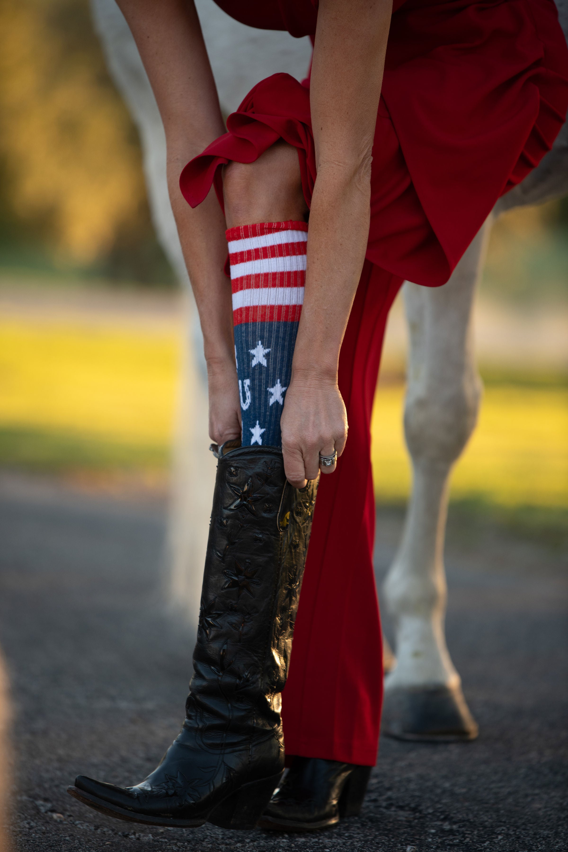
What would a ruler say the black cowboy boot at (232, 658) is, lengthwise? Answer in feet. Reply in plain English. 1.3 feet, roughly.
